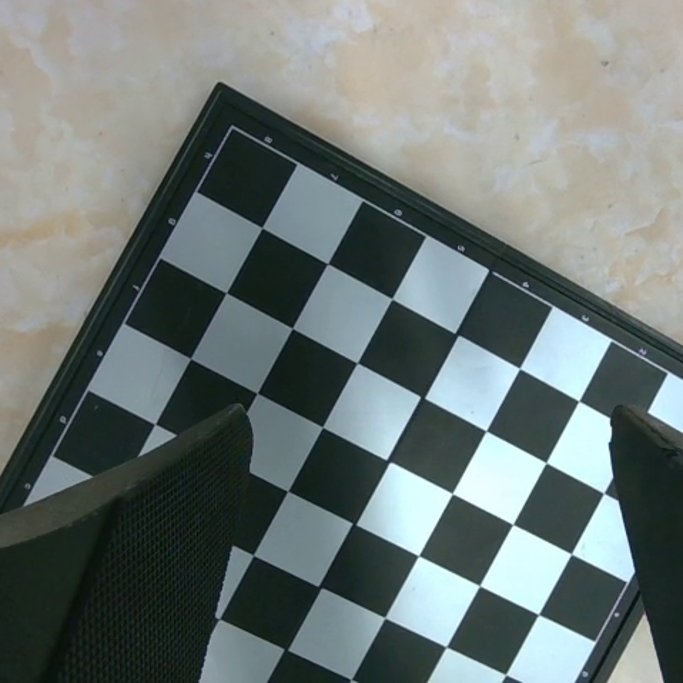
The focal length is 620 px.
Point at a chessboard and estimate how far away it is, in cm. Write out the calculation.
Location: (308, 300)
Endpoints: (89, 313), (627, 616)
Span in the image = √((627 - 89)² + (616 - 313)²) = 617 px
Real span ≈ 30.9 cm
Depth = focal length × real span / span in the image = 620 × 30.9 / 617 = 31.1 cm
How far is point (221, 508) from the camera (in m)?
0.127
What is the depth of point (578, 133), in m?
0.330
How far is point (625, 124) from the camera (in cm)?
33.3
